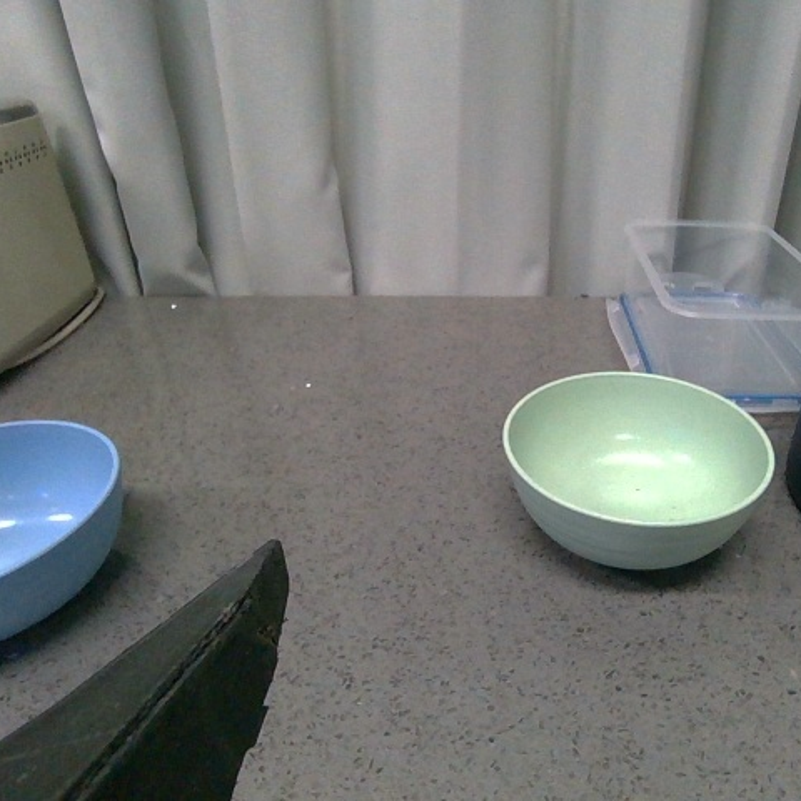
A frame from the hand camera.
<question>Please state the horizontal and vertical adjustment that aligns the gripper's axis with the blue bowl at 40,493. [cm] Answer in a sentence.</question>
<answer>It's 25.9 cm to the left and 15.4 cm down in the gripper's frame.</answer>
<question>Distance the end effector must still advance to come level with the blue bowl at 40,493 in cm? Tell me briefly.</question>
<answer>I'd say 21.7 cm.</answer>
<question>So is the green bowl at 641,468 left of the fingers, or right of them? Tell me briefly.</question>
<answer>It's right for the green bowl at 641,468.</answer>
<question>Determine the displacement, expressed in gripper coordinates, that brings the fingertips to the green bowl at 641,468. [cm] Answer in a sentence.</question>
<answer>The gripper should go 8.1 cm to the right, 16.1 cm down and 25.3 cm forward.</answer>
